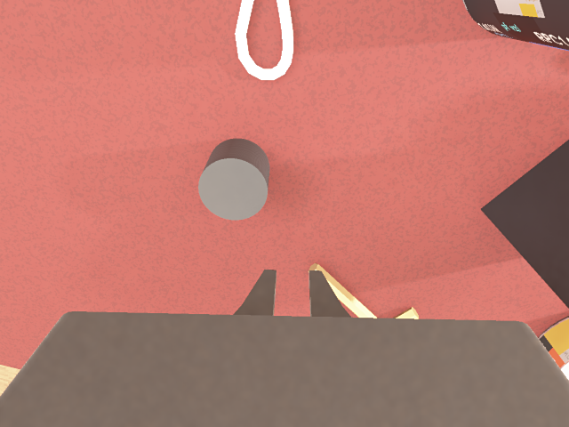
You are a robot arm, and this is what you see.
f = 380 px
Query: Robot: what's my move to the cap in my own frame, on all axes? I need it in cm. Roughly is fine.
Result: About 3 cm to the left, 3 cm up and 3 cm forward.
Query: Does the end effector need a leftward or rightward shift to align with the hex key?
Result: Right, I think.
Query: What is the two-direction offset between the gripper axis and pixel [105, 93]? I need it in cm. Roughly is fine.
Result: Move the gripper 10 cm to the left and 7 cm up.
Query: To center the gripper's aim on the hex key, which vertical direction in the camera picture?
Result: Move down in the image.
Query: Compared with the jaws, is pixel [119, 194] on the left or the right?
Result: Left for pixel [119, 194].
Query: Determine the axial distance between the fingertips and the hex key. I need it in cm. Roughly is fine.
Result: 6 cm in the pointing direction.
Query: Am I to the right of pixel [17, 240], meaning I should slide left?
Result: Yes.
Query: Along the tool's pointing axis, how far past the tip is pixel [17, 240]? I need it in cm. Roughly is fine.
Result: Approximately 6 cm.
